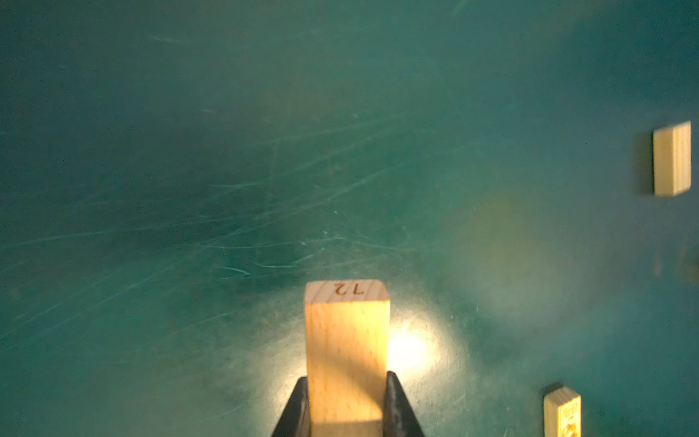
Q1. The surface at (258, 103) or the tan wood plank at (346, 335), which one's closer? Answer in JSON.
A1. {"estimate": "tan wood plank at (346, 335)"}

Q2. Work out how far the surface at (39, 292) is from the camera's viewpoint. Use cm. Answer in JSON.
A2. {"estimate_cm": 11.5}

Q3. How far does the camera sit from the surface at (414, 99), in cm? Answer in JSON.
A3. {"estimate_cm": 17.9}

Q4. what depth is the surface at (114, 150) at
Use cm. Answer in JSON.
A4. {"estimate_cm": 12.5}

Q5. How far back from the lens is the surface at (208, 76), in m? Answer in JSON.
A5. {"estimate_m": 0.138}

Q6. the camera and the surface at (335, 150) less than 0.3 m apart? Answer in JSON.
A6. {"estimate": true}

